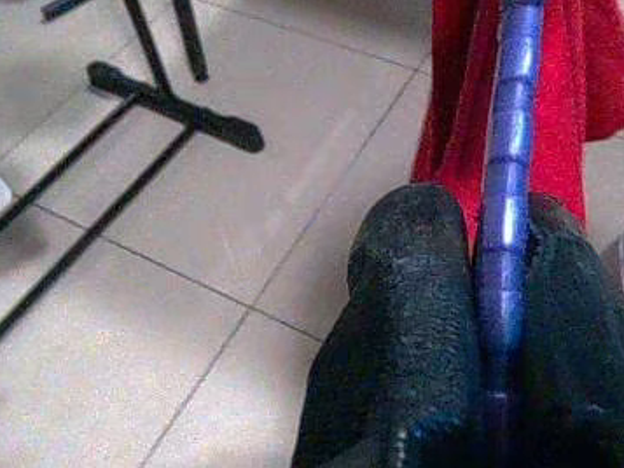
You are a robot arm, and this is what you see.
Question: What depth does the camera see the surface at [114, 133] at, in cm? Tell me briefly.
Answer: It's roughly 124.0 cm from the lens.

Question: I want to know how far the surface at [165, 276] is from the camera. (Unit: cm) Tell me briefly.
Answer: About 106.6 cm.

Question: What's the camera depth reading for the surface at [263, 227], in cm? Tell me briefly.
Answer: Its depth is about 110.8 cm.

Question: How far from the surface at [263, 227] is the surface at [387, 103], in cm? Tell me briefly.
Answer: They're about 32.1 cm apart.

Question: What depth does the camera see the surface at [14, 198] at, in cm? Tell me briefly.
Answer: I'd say 117.8 cm.

